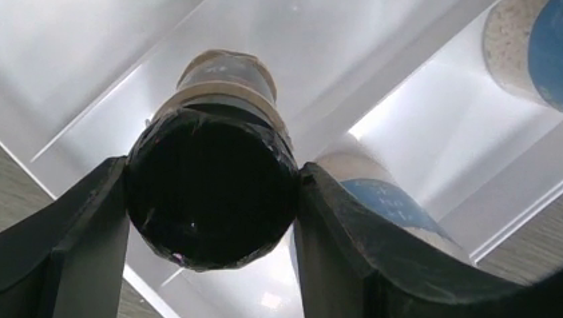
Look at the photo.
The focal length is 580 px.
Operator: Point column 131, row 167 is how far from the camera in inches? No need to be exact. Reply in plain English.
Robot: The depth is 5 inches.
Operator: Point column 488, row 11 to point column 330, row 254, how far in inches? No need to be exact. Reply in plain English.
Robot: Just about 8 inches.
Operator: What distance separates point column 488, row 11 from the camera in inches? No need to be exact. Reply in plain English.
Robot: 11 inches.
Operator: nearer the camera? point column 257, row 162 or point column 464, row 203
Reply in plain English.
Robot: Should be point column 257, row 162.
Operator: What's the camera depth reading for point column 54, row 110 in inches? No need to be exact. Reply in plain English.
Robot: Roughly 10 inches.
Operator: In terms of depth, which comes first from the camera: point column 324, row 140 or point column 330, row 254? Reply in plain English.
Robot: It looks like point column 330, row 254 is nearer.
Operator: How far off is point column 464, row 203 from point column 131, row 167 in inches? No need to be exact. Reply in plain English.
Robot: That's roughly 8 inches.
Operator: Now find how far point column 54, row 110 is from point column 324, row 140. (Unit: inches) No need to be exact. Reply in plain English.
Robot: Best guess: 5 inches.
